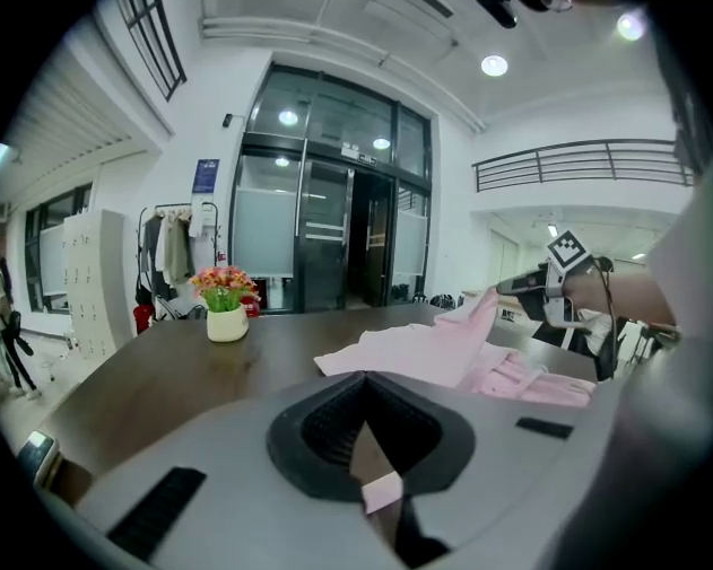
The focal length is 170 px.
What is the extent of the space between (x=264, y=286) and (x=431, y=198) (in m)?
3.56

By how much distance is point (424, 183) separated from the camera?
10.001 ft

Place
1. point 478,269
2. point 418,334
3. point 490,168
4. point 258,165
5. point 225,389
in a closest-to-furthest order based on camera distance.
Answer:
point 225,389
point 418,334
point 258,165
point 490,168
point 478,269

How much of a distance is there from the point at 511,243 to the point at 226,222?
795.7 cm

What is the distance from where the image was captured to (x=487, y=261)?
4058 mm

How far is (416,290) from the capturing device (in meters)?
3.68

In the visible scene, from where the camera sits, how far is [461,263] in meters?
3.53

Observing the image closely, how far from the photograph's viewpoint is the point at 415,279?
363.6cm

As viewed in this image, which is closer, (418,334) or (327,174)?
(418,334)

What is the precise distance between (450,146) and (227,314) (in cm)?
470.8

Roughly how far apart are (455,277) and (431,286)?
753mm

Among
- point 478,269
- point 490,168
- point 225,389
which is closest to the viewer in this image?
point 225,389

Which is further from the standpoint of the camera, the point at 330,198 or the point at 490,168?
the point at 490,168

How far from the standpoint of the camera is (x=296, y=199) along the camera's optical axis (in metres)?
2.23

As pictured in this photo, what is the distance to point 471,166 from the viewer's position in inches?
127.16

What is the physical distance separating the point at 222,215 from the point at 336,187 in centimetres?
165.5

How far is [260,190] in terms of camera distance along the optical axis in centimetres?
207.3

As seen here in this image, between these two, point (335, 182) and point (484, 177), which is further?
point (484, 177)

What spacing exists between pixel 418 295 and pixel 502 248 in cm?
421.5

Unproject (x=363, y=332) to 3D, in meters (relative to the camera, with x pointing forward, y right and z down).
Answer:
(0.508, 0.020, 0.145)

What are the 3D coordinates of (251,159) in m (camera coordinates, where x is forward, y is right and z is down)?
(1.930, -1.523, -1.808)

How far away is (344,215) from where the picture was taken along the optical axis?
257.8 centimetres

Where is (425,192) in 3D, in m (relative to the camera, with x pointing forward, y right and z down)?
(3.171, 1.427, -1.948)
